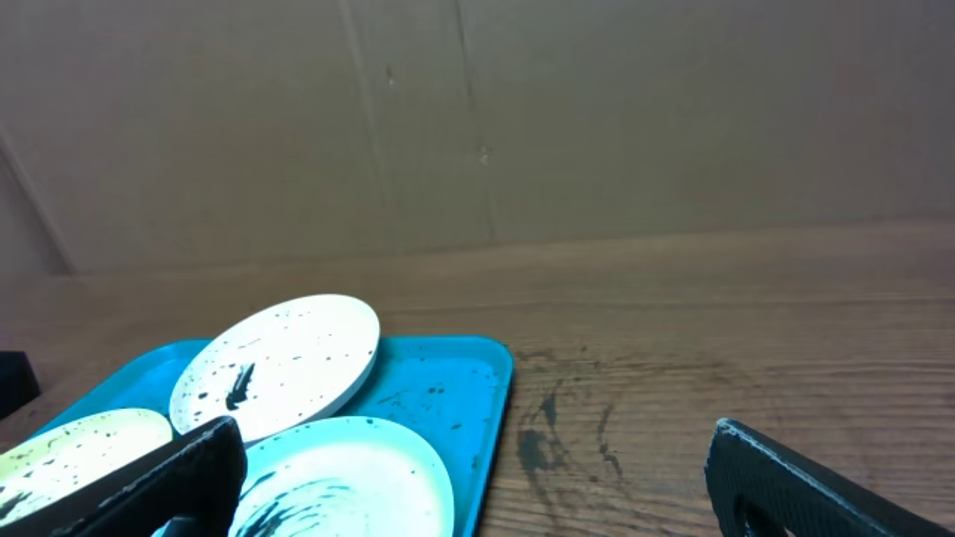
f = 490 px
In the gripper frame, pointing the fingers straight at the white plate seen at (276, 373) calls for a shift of 180 mm left and 198 mm down.
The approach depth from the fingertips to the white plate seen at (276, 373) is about 284 mm.
